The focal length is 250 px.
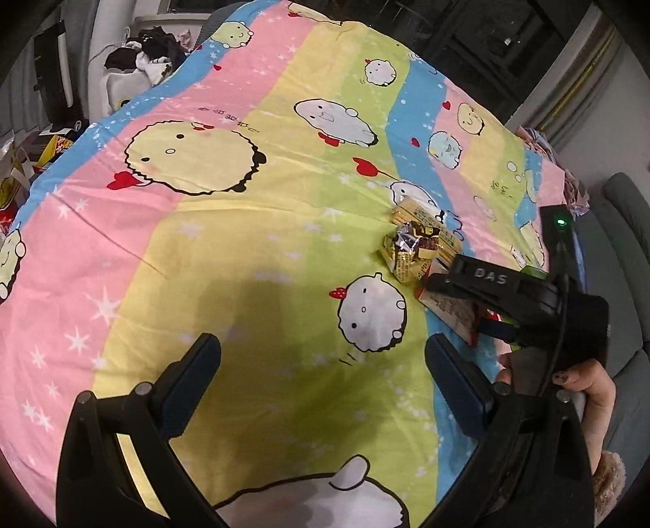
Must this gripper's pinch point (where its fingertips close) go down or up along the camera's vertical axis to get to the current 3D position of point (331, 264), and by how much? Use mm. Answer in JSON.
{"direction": "up", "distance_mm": 36}

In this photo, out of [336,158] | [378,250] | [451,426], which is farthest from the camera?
[336,158]

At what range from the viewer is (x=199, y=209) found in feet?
0.58

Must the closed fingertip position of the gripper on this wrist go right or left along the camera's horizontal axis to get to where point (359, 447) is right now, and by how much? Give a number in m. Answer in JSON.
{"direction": "right", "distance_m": 0.021}

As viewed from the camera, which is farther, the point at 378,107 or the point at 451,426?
the point at 378,107

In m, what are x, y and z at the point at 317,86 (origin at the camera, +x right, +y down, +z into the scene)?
(-0.015, -0.357, 0.403)

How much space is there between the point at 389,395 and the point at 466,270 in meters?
0.10

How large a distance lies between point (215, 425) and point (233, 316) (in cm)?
7.0

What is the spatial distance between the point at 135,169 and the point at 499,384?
280 millimetres

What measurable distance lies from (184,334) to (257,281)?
64mm

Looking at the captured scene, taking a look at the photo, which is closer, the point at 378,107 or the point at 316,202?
the point at 316,202

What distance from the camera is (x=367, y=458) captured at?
0.397 feet

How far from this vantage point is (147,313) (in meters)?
0.12

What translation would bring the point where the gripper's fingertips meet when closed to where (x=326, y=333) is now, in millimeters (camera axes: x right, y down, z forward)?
(1, 12, 39)

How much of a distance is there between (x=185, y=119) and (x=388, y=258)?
284 millimetres

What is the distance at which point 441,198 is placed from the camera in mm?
383

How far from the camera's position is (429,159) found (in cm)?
47.7

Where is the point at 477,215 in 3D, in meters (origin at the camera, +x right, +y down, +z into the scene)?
(0.299, -0.099, 0.419)

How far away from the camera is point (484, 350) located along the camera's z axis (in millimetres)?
222

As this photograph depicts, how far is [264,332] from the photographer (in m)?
0.15

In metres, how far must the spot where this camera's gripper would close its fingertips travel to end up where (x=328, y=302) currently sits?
0.06

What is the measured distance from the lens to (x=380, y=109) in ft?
1.48

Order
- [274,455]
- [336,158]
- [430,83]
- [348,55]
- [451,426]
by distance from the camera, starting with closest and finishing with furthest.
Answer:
[274,455] < [451,426] < [336,158] < [348,55] < [430,83]

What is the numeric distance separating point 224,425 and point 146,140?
265 mm

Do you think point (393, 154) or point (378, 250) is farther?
point (393, 154)

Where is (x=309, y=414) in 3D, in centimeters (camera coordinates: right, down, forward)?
(-0.9, 8.9, 13.0)

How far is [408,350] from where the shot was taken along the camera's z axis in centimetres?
18.8
